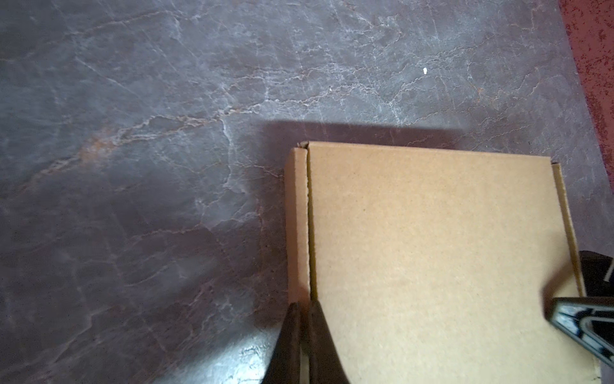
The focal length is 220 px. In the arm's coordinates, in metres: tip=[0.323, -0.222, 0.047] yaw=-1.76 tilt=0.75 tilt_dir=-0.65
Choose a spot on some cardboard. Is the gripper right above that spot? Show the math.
Cardboard: at (433, 250)
Where the gripper would land: (276, 293)
Error right in the picture ≈ 0.076 m
Error up in the picture ≈ 0.025 m
Picture right, in the arm's axes = (cos(yaw), sin(yaw)) = (cos(-1.76), sin(-1.76)) = (-0.188, -0.982)
Picture up, in the arm's axes = (-sin(yaw), cos(yaw)) = (0.982, -0.188)
Move = error right × picture right + error up × picture up = 0.076 × (-0.188, -0.982) + 0.025 × (0.982, -0.188) = (0.010, -0.079) m
Target = tip + move = (0.323, -0.222) + (0.010, -0.079) = (0.333, -0.301) m
Distance to move = √(0.010² + (-0.079)²) = 0.080 m
Lined up (within 0.02 m)? 0.080 ≥ 0.02, so no
